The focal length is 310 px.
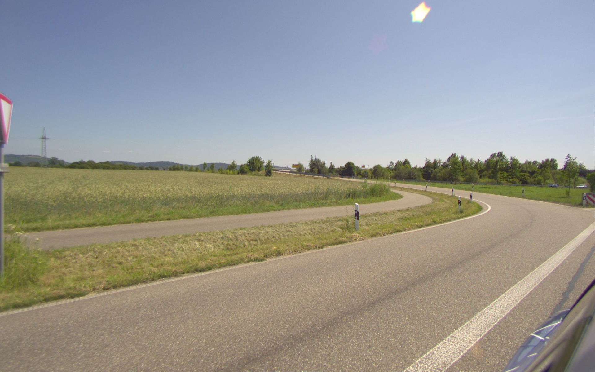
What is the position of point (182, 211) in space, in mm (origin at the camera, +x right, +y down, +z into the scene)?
(-4593, 1165, 12723)

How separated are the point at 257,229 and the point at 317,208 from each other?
7160 mm

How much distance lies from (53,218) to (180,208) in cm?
449

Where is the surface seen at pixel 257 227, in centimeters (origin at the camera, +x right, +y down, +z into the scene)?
(-117, 139, 991)

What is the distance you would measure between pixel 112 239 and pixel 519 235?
1151 centimetres

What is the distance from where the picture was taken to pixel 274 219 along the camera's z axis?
1221cm

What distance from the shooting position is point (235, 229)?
9411mm

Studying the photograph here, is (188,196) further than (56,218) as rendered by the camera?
Yes

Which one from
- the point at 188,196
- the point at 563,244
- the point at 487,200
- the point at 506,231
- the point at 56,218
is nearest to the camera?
the point at 563,244

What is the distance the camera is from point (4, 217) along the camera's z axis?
31.5ft

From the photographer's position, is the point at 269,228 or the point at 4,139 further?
the point at 269,228

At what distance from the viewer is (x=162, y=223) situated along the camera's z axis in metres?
10.6

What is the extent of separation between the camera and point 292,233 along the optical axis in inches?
393

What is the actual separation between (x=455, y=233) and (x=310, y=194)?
1108 cm

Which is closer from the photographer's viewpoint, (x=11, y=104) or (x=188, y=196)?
(x=11, y=104)

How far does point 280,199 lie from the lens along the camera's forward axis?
17.6 m

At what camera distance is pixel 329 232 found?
35.4ft

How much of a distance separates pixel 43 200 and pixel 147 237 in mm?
6105

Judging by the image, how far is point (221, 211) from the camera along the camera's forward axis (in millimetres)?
13271

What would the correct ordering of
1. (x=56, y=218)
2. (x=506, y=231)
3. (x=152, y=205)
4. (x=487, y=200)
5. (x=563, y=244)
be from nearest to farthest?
(x=563, y=244) < (x=506, y=231) < (x=56, y=218) < (x=152, y=205) < (x=487, y=200)

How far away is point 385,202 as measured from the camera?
22240mm

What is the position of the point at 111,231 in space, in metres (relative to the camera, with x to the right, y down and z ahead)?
(-5.39, 1.40, 9.09)

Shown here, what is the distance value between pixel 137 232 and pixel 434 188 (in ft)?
156
